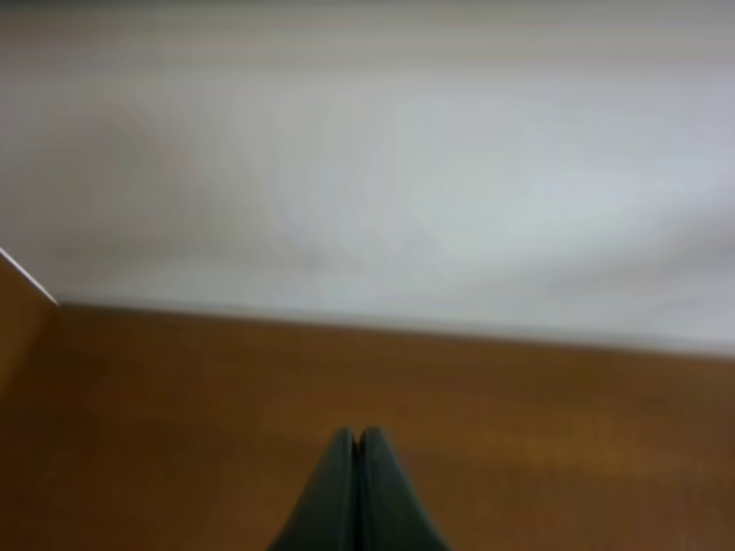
Of the spot at pixel column 643, row 417 and the spot at pixel column 137, row 147, nearest the camera position is the spot at pixel column 137, row 147.
The depth of the spot at pixel column 163, row 205 is 21 inches.
The direct distance between the spot at pixel column 613, row 25 and the spot at pixel column 513, row 397 works out to 16 inches.
The spot at pixel column 513, row 397 sits deeper in the scene than the spot at pixel column 613, row 25, by 11 inches.
The distance from the camera to the spot at pixel column 192, row 81 comes out to 16 inches.
The estimated depth of the spot at pixel column 322, row 167 from the camera is 18 inches.
